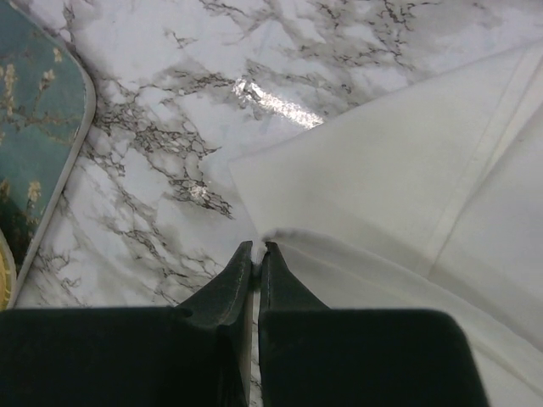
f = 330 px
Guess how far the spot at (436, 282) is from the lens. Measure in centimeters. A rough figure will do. 21
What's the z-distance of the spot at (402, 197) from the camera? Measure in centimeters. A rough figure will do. 21
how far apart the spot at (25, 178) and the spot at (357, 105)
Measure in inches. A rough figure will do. 14
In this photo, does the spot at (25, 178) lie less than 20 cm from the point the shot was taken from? no
